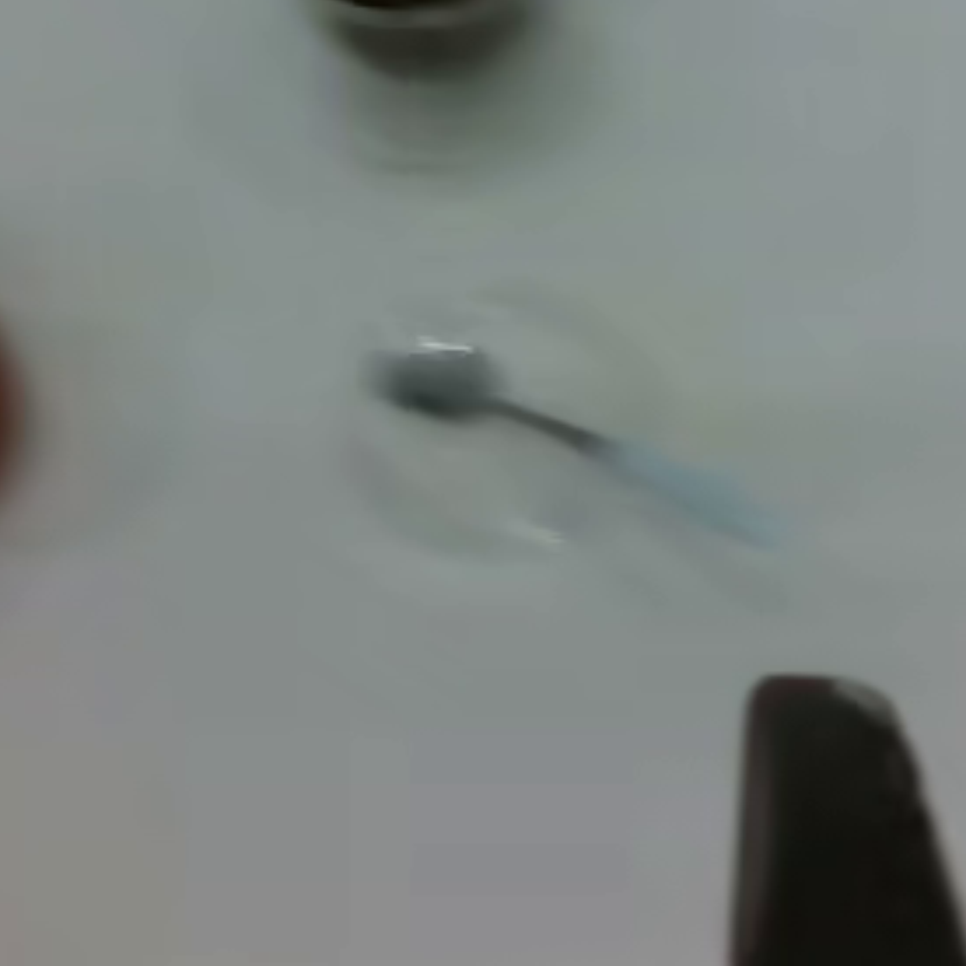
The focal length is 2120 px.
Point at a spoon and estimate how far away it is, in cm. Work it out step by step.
Pixel: (435, 379)
Opposite edges: (381, 353), (755, 502)
Size in pixels = sqrt((755 - 381)^2 + (502 - 353)^2) = 403 px
True size: about 11.7 cm
Depth = focal length * true size / size in pixels = 2120 * 11.7 / 403 = 61.5 cm
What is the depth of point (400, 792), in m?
0.541
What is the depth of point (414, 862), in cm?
53.0
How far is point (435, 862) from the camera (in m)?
0.529
